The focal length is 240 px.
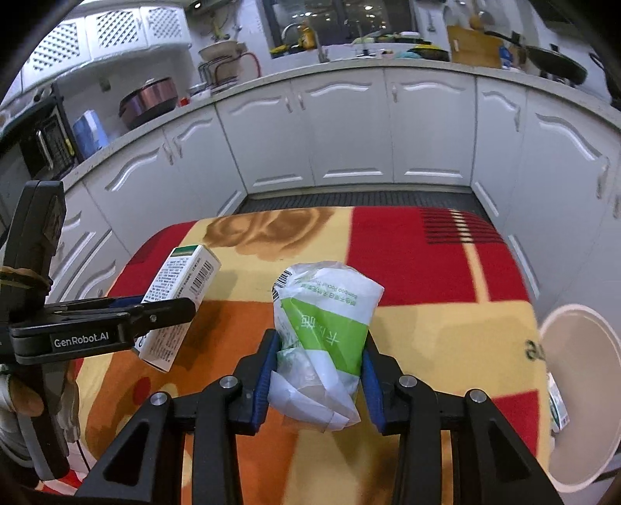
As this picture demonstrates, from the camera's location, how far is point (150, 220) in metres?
0.76

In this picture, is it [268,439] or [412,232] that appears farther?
[412,232]

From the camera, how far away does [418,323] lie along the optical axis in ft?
0.56

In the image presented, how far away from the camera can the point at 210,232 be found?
1.102ft

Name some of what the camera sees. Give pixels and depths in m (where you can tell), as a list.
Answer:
- white bin (578, 392)
- cloth (427, 253): 0.218 m
- pack (324, 338): 0.099 m

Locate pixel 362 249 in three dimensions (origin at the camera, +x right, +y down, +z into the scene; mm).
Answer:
(51, -27, 240)

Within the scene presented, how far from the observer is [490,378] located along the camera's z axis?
0.412ft

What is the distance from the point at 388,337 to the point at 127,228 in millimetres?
893

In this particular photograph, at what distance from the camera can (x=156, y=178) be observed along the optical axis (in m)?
0.76

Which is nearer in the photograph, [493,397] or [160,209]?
[493,397]

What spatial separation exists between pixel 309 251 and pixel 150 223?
0.82m

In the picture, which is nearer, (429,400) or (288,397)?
(429,400)

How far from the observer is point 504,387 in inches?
4.59

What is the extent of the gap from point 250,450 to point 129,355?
0.616 ft

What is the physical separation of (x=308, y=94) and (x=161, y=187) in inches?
31.77

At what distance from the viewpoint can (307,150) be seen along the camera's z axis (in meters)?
1.18

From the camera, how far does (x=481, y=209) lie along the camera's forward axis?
1001mm

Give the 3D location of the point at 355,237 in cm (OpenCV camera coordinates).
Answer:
(4.7, -4.1, 25.5)
